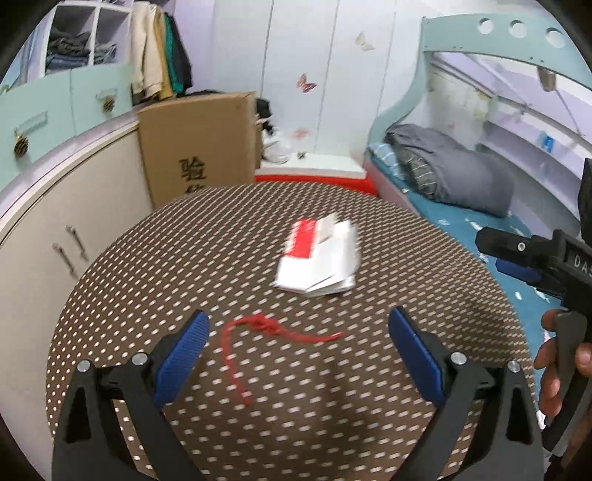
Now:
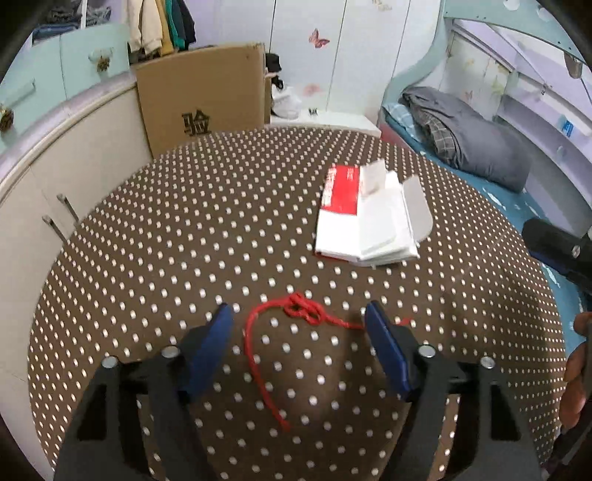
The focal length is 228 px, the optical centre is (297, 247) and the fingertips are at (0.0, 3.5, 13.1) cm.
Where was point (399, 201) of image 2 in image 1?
[342, 246]
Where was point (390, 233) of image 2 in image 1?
[332, 271]
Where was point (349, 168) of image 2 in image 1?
[311, 221]
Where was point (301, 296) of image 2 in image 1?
[263, 317]
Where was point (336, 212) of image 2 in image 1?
[294, 256]
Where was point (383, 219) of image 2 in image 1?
[329, 260]
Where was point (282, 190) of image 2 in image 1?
[258, 238]
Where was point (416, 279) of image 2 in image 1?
[358, 304]
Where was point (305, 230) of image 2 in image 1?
[272, 269]
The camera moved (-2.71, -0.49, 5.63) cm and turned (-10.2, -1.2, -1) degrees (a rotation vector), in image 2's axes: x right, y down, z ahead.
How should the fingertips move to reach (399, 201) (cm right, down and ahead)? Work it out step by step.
In image 1: (342, 246)
Lens distortion: too large to triangulate
Depth ≈ 15.2 cm
Right of the camera ≈ 7.4 cm
Down from the camera ≈ -3.4 cm
From the fingertips = (right, down, depth) - fingertips = (7.4, -3.4, 15.2) - (0.0, 3.5, 13.1) = (7.4, -6.9, 2.1) cm
Between the fingers? no
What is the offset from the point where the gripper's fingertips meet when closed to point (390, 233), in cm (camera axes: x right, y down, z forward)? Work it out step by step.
In image 1: (332, 271)
Lens distortion: too large to triangulate
Depth ≈ 14.0 cm
Right of the camera ≈ 6.1 cm
Down from the camera ≈ -0.9 cm
From the fingertips = (right, down, depth) - fingertips = (6.1, -0.9, 14.0) - (0.0, 3.5, 13.1) = (6.1, -4.4, 0.9) cm
Between the fingers? no
